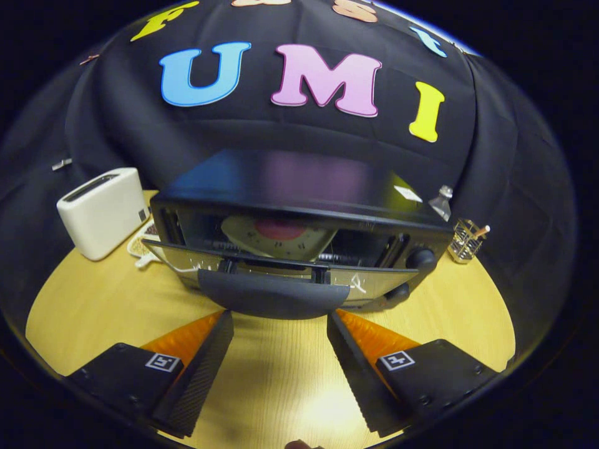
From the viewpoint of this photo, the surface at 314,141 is 26.4 in away.
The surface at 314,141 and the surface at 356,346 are 28.1 in apart.
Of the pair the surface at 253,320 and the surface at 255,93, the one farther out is the surface at 255,93.
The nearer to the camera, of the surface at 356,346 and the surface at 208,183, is the surface at 356,346.
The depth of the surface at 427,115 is 24.5 in.
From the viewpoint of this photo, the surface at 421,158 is 29.0 in away.
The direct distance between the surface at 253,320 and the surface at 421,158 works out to 36.1 in.
